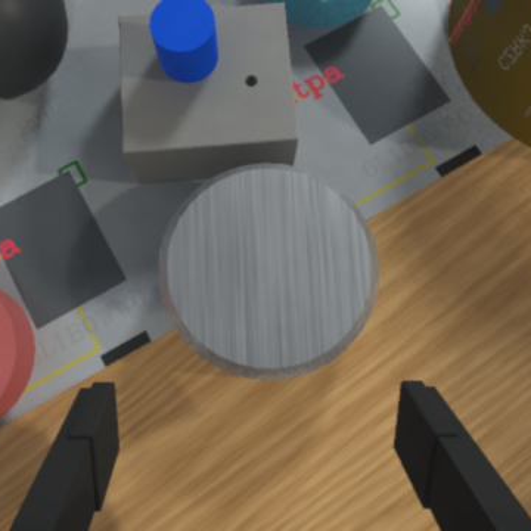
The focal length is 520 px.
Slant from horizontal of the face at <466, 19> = 89°
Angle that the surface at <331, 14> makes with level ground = 90°
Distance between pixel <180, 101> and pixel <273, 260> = 7.6 cm
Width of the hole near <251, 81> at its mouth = 0.5 cm
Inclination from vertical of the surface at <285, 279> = 90°
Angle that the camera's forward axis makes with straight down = 12°
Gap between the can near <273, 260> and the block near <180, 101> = 0.7 cm
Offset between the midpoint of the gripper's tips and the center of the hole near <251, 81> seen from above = 13.0 cm
